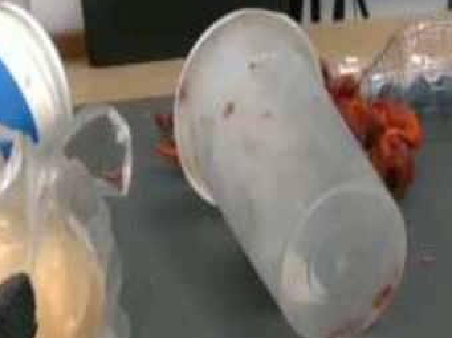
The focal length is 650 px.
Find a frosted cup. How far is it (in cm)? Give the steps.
Location: (269, 151)
Endpoints: (222, 211), (356, 141)
Span in pixels = sqrt((356 - 222)**2 + (211 - 141)**2) = 151 px
Physical span ~ 6.6 cm
Depth = focal length * physical span / span in pixels = 650 * 6.6 / 151 = 28.4 cm
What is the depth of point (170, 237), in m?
0.362
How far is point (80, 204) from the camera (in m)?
0.260
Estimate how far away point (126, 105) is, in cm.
57.8
